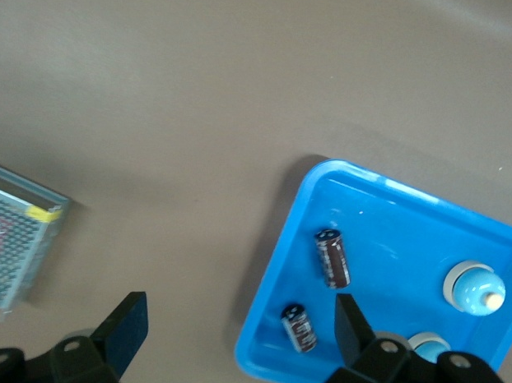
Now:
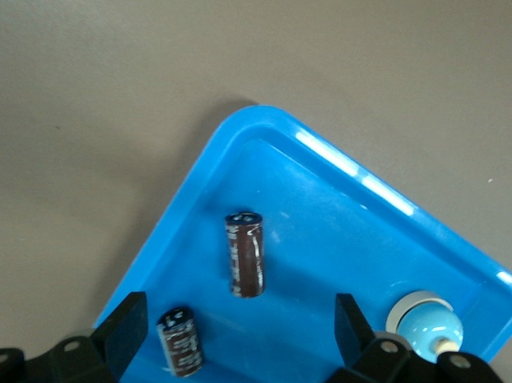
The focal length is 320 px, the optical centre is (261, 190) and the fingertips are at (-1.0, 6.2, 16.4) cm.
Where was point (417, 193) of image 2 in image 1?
[445, 190]
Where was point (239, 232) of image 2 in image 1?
[327, 245]
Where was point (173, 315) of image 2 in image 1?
[290, 310]
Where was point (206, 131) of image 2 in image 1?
[293, 183]
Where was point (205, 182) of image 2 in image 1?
[301, 217]
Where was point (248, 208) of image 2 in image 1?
[327, 226]
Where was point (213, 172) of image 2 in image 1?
[304, 211]
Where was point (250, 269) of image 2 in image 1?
[339, 268]
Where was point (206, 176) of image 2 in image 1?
[301, 213]
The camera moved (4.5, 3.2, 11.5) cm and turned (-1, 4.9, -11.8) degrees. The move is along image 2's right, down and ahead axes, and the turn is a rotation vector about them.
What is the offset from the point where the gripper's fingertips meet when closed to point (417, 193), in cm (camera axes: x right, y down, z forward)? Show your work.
In image 1: (445, 190)
Lens distortion: small
Without the rotation = (445, 190) rotated by (1, -4.9, 11.8) degrees = (407, 218)
Parallax in y = 218 - 193 = 25 px
Pixels from centre = 218 - 190 = 28 px
Depth = (focal length · move down - pixels from centre · move ahead) / parallax = (320 · 3.2 - 28 · 11.5) / 25 = (1024 - 322) / 25 = 702 / 25 = 28.1 cm
Right of the camera ≈ 13.9 cm
Down from the camera ≈ 0.3 cm
Offset = (right, down, depth) - fingertips = (13.9, 0.3, 28.1) - (-1.0, 6.2, 16.4) = (14.9, -5.9, 11.7) cm
Would the fingertips close on that exact spot? no
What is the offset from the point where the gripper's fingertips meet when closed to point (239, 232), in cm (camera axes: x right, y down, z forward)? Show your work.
In image 1: (327, 245)
Lens distortion: small
Without the rotation = (327, 245) rotated by (1, -4.9, 11.8) degrees = (287, 248)
Parallax in x = 287 - 239 = 48 px
Pixels from centre = 287 - 261 = 26 px
Depth = (focal length · move right - pixels from centre · move ahead) / parallax = (320 · 4.5 - 26 · 11.5) / 48 = (1440 - 299) / 48 = 1141 / 48 = 23.8 cm
Right of the camera = (x - centre x) · depth / focal length = (239 - 261) · 23.8 / 320 = -1.6 cm
Down from the camera = (y - centre y) · depth / focal length = (232 - 190) · 23.8 / 320 = 3.1 cm
Offset = (right, down, depth) - fingertips = (-1.6, 3.1, 23.8) - (-1.0, 6.2, 16.4) = (-0.6, -3.1, 7.4) cm
Would the fingertips close on that exact spot? no
